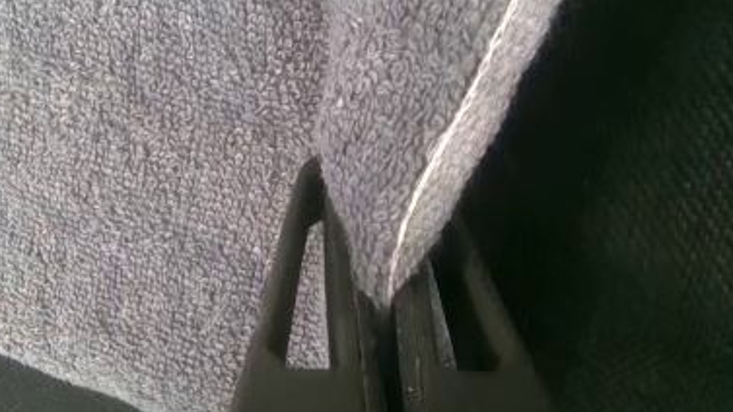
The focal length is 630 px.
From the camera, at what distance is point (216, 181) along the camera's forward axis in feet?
0.437

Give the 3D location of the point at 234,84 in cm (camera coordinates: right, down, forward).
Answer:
(-2.7, -2.5, 12.6)

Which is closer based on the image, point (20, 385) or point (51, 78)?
point (51, 78)

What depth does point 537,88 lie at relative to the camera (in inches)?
4.54

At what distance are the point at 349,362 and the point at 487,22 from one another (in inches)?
1.95

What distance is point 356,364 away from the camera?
0.280 ft

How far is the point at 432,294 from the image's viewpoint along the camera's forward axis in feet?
0.314

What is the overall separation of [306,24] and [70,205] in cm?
7.3

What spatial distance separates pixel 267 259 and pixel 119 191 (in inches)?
1.53

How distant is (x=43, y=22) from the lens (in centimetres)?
13.2

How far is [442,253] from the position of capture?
101mm

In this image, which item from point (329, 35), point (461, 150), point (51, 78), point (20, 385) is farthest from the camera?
point (20, 385)

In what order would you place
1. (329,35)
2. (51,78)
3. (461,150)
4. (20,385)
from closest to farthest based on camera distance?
(461,150) < (329,35) < (51,78) < (20,385)

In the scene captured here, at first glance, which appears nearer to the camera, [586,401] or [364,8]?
[364,8]

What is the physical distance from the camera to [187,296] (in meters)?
0.144

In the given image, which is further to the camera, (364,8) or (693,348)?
(693,348)

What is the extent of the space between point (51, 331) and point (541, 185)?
125 millimetres

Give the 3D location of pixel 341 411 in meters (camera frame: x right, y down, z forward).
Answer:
(-0.003, 0.026, 0.080)

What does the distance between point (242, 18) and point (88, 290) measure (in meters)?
0.078

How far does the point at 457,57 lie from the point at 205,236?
0.074m

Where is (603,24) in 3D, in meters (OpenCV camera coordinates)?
(0.040, -0.031, 0.110)

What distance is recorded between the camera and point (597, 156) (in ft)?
0.382

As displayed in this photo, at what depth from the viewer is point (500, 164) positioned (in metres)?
0.121
